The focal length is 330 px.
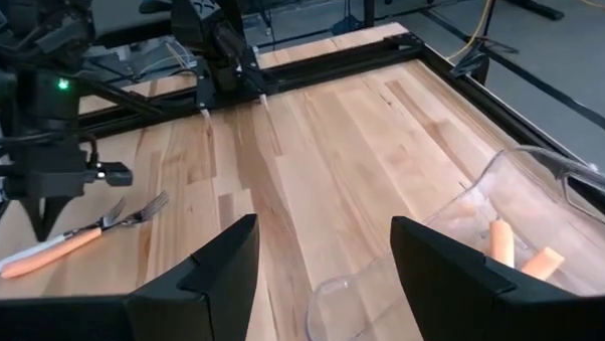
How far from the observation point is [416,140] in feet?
1.523

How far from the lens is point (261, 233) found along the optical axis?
15.19 inches

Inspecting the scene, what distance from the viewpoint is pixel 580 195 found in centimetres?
36.3

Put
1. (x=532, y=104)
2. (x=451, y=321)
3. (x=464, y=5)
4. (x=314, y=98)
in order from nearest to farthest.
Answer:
(x=451, y=321) → (x=314, y=98) → (x=532, y=104) → (x=464, y=5)

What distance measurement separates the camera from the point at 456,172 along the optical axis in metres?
0.412

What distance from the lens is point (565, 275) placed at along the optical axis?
0.303 meters

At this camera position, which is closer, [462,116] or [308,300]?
[308,300]

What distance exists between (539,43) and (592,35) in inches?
14.20

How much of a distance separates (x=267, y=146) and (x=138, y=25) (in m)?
0.605

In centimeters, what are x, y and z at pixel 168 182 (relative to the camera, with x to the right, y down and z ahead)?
(-19.5, 1.8, 47.2)

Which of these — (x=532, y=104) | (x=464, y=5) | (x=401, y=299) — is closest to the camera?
(x=401, y=299)

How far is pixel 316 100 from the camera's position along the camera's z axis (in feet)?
1.883

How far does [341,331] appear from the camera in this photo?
0.970ft

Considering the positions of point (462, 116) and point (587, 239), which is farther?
point (462, 116)

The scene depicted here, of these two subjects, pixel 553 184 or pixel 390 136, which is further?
pixel 390 136

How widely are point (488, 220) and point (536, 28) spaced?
284.5 centimetres

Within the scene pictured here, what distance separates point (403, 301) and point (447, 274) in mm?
263

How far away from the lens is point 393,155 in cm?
44.9

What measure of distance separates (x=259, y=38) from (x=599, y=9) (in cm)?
272.5

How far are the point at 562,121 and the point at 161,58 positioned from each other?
2.813 meters

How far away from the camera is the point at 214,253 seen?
7.4 cm

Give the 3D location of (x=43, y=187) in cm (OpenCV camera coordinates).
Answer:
(-26.0, 1.7, 32.4)

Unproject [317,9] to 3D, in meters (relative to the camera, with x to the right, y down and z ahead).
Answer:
(0.147, -1.620, 3.271)
